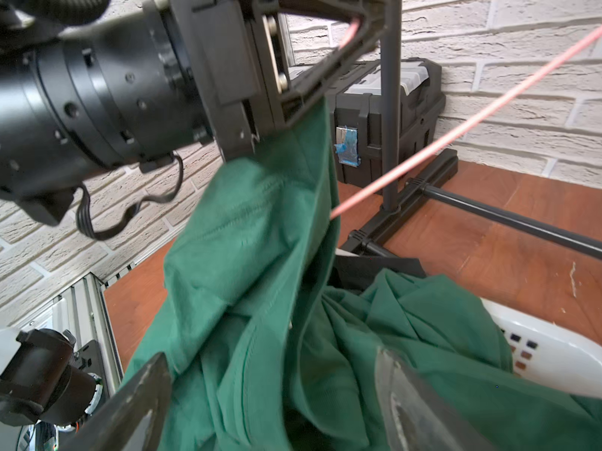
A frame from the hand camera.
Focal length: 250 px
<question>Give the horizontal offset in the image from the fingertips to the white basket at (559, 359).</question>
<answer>right: 0.224 metres</answer>
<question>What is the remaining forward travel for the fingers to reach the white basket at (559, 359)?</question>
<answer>0.073 metres</answer>
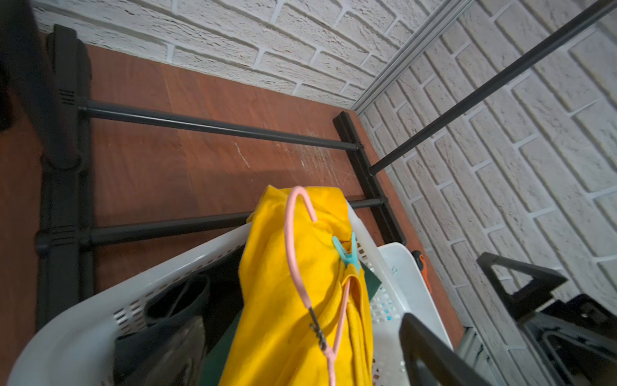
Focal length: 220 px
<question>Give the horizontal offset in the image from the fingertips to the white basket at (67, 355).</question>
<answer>left: 0.156 metres</answer>
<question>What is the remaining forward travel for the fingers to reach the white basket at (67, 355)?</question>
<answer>0.021 metres</answer>
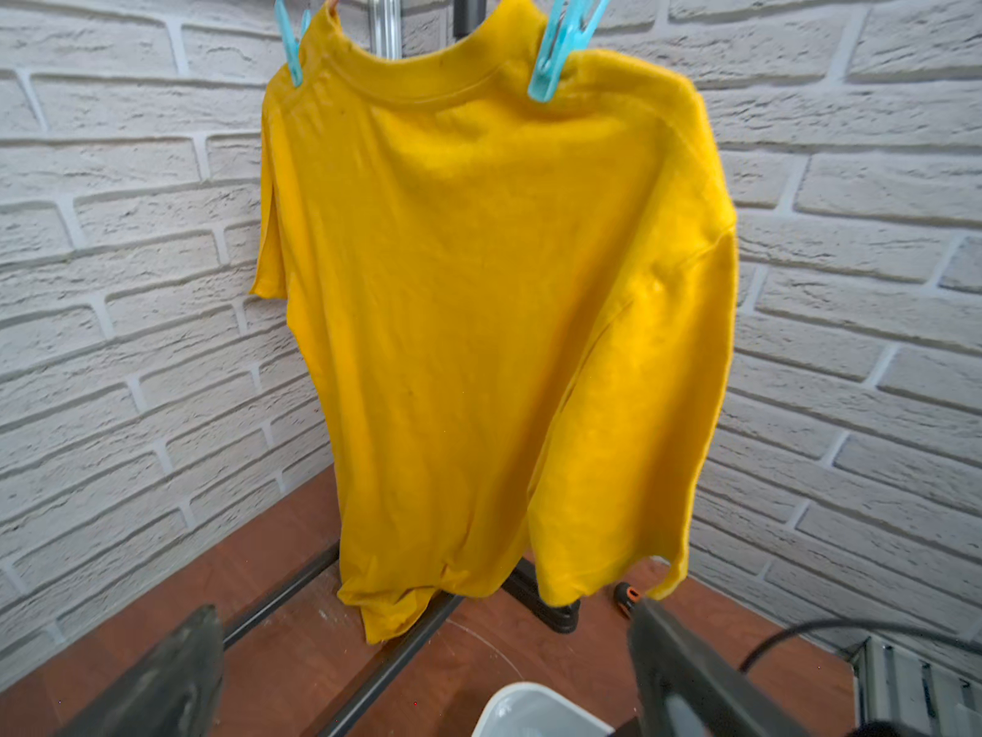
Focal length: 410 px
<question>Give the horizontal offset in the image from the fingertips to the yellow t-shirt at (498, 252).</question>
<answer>right: 0.041 metres</answer>
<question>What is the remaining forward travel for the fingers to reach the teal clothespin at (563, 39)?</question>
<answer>0.166 metres</answer>
